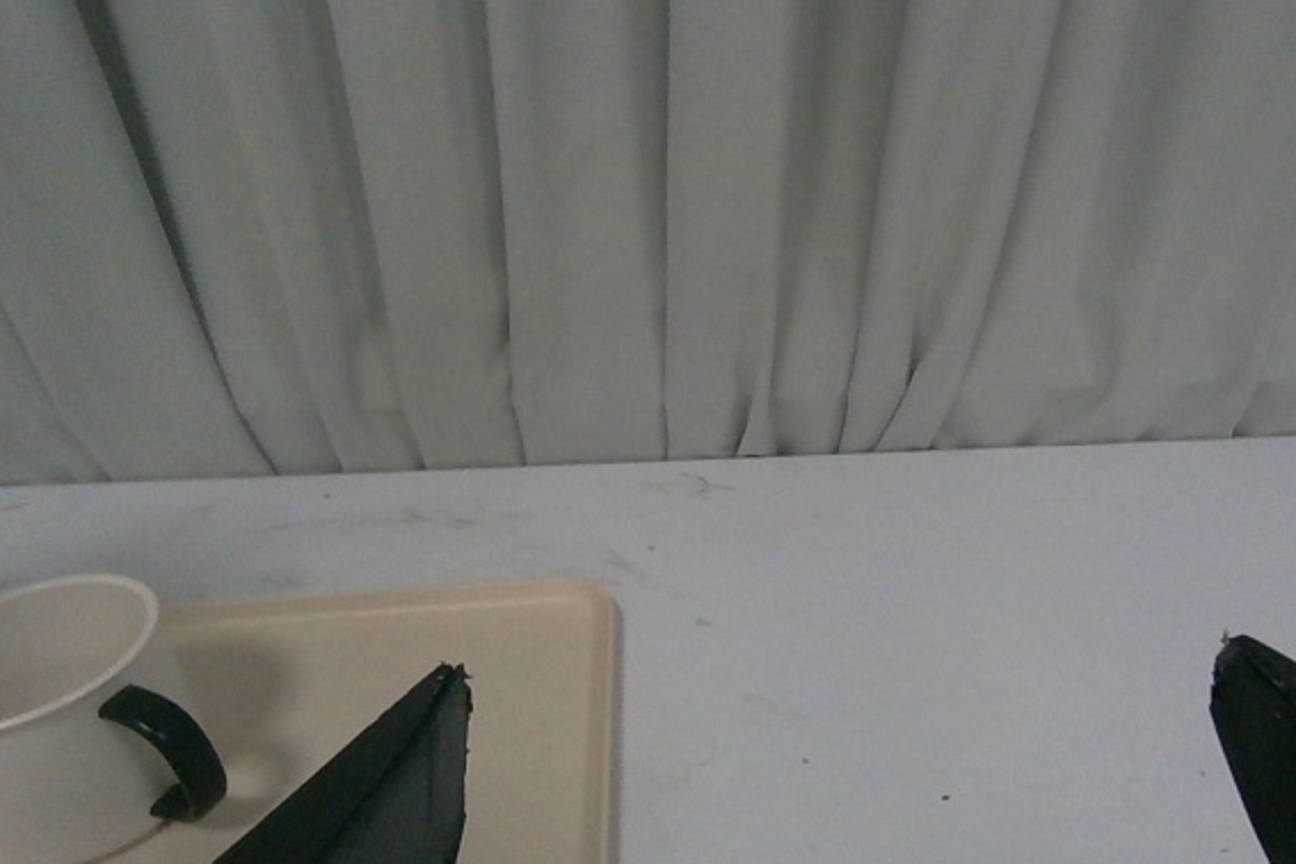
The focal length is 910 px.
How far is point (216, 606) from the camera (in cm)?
50.2
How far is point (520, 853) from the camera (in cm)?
37.4
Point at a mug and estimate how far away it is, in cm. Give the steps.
Position in the image: (106, 757)
Edges: (112, 577), (112, 851)
Size in the image = 851 − 577 = 274 px
Actual size ≈ 11.4 cm
Distance = focal length × actual size ÷ size in the image = 910 × 11.4 ÷ 274 = 37.9 cm
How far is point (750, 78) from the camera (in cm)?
47.5
